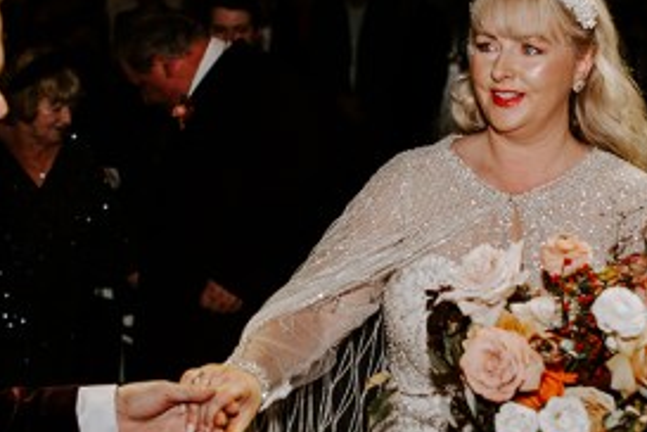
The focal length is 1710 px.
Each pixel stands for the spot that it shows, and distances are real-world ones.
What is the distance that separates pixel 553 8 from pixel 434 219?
18.2 inches

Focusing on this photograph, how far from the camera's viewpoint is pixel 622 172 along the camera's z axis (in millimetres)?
3355

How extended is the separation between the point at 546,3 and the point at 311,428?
1028mm

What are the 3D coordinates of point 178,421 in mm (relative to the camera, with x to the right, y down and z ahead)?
(-233, 330, 2748)

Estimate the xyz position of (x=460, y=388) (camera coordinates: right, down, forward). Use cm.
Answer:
(23, 28, 281)

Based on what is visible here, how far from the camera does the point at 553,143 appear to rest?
340 centimetres

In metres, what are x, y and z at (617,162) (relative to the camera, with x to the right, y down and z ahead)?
(0.58, -0.10, 3.39)

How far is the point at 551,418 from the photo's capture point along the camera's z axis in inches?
104

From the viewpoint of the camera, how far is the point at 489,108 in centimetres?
332

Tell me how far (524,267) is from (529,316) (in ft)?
1.85

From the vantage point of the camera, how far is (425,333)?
322cm

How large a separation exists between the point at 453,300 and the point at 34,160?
284cm

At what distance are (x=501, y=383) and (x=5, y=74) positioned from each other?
3341mm

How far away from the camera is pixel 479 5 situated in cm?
333

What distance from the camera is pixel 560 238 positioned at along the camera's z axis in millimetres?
2877

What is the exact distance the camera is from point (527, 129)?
3.34 meters

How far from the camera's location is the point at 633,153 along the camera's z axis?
11.4 feet
